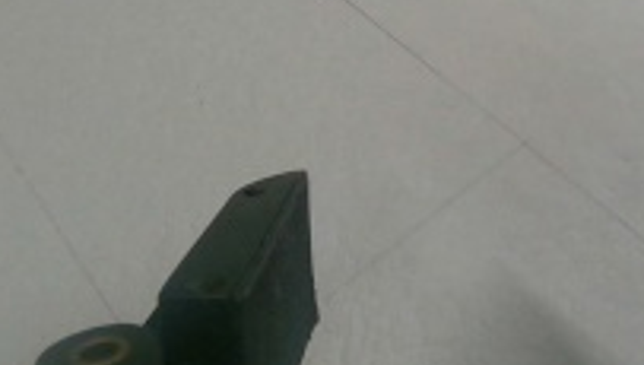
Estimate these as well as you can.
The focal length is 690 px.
1. What's the front-to-back distance from point (223, 255) to point (30, 87), relative to the camera? (in inches)
approx. 4.5 in
2. At what distance from the camera does point (353, 360) appear? (in inches)
approx. 5.4 in
3. Tell me if point (58, 255) is beyond 5 in from the camera.
yes
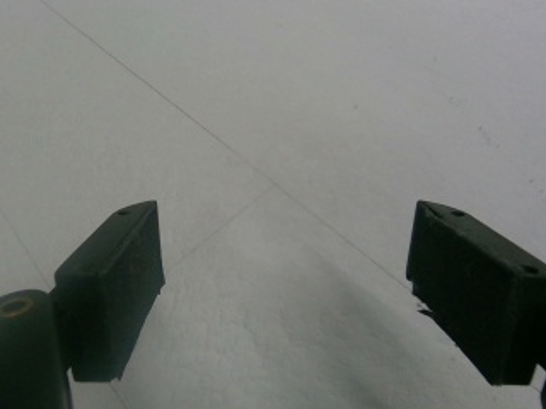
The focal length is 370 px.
4. What's the front-to-back distance from point (533, 179) to point (31, 60), relative to the camera? (in inches)
approx. 2.1 in
5. At what distance from the camera does point (41, 237) appear? (in inches)
approx. 5.8 in
6. Tell me if point (40, 258) is beyond 3.4 in from the camera.
yes
